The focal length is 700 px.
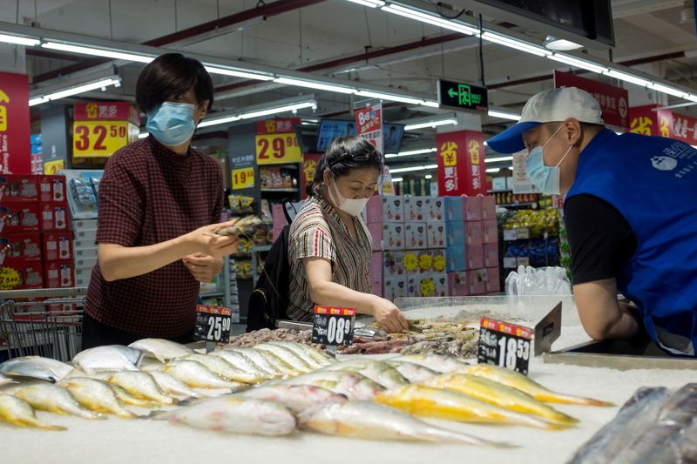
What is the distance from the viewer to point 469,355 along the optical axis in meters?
2.15

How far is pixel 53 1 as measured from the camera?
11406 millimetres

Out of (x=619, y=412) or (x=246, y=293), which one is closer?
(x=619, y=412)

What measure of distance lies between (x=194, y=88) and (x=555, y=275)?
223cm

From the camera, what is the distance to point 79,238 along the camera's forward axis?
8680mm

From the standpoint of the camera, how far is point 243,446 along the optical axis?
45.9 inches

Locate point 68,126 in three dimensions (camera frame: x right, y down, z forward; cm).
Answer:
(-632, -238, 1575)

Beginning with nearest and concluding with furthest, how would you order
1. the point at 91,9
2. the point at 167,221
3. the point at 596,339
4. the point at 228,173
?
the point at 596,339 < the point at 167,221 < the point at 91,9 < the point at 228,173

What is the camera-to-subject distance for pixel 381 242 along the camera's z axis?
35.2ft

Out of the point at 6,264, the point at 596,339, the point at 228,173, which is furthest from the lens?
the point at 228,173

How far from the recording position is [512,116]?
16.6m

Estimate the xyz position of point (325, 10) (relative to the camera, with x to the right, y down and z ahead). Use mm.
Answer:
(-457, -4397, 13805)

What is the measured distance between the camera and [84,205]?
343 inches

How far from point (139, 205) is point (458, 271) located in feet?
35.8

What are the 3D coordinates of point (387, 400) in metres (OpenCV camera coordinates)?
(0.07, 0.32, 1.33)

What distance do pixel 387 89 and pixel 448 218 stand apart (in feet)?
8.79

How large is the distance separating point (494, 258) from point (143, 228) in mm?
12116

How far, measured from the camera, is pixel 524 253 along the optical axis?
44.6 feet

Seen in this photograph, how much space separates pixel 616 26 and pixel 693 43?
257cm

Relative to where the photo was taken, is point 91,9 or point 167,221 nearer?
point 167,221

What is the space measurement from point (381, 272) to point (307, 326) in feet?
26.6

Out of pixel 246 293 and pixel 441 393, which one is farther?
pixel 246 293

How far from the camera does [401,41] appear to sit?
602 inches
